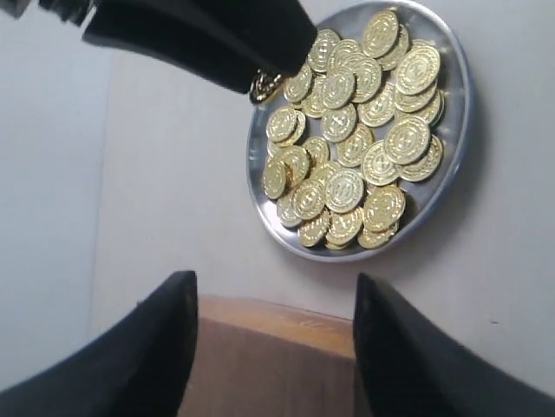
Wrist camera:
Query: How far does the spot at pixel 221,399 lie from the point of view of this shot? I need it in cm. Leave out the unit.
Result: 22.9
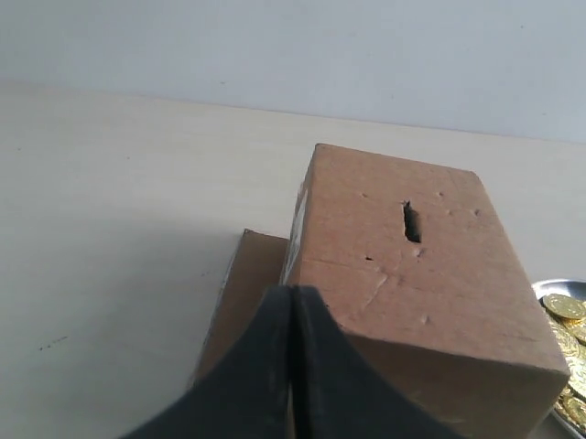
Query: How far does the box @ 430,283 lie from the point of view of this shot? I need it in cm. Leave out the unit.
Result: 24.5
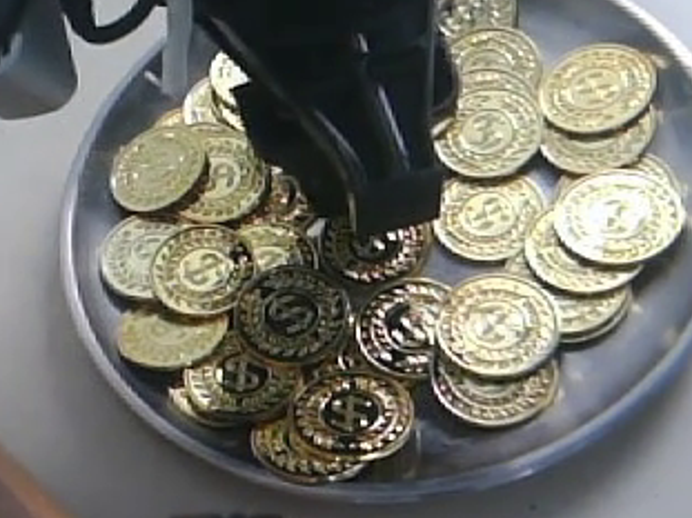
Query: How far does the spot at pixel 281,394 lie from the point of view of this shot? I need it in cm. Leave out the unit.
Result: 30.9
